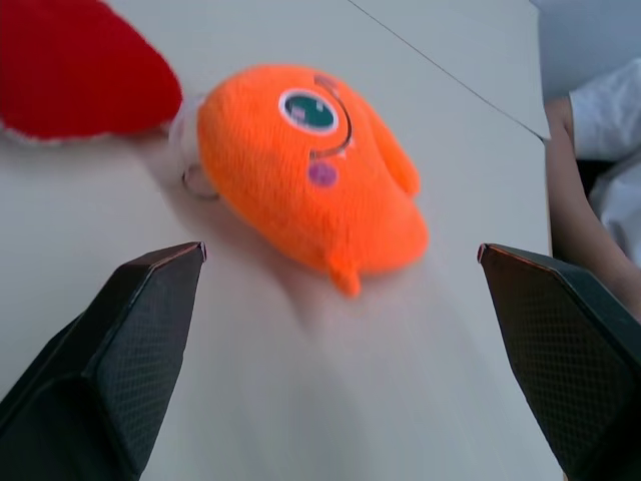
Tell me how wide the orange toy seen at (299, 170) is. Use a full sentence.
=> A gripper closing on the orange toy seen at (299, 170) needs an opening of about 10.2 centimetres.
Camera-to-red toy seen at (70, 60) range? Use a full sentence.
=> In this image, the depth of the red toy seen at (70, 60) is roughly 14.1 centimetres.
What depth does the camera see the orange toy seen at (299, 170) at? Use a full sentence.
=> From the lens, the orange toy seen at (299, 170) is about 13.7 centimetres away.
